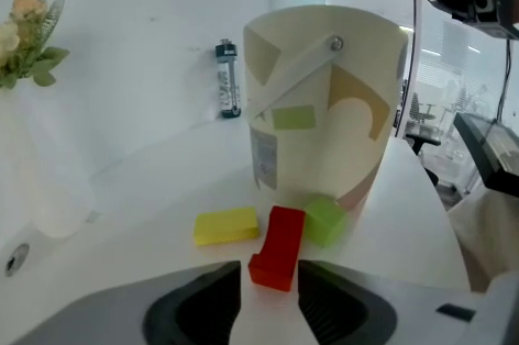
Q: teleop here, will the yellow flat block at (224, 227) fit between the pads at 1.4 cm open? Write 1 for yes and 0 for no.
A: 0
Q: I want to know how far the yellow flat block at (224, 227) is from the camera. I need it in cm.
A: 14.7
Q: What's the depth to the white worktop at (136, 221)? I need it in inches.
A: 6.7
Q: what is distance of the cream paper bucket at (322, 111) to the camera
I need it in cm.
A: 11.7
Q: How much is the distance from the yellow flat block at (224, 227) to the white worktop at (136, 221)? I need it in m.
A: 0.124
